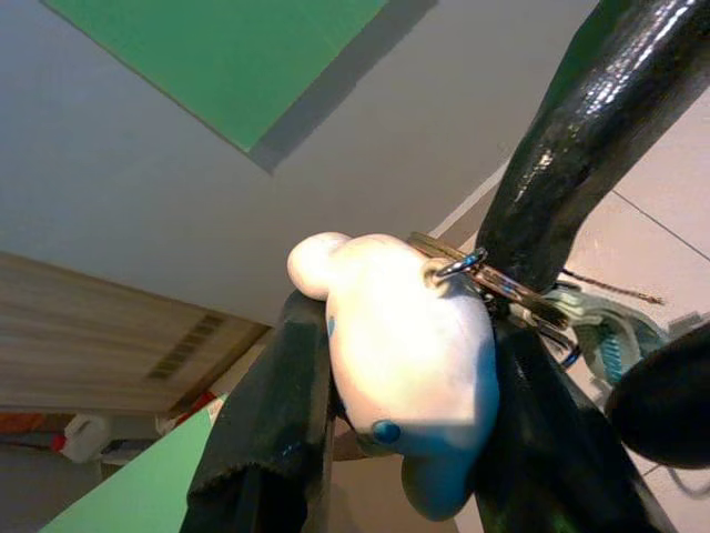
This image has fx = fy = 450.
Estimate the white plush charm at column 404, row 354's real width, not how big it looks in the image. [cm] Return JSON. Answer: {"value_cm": 2.5}
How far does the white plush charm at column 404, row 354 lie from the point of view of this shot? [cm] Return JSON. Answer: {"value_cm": 6.3}
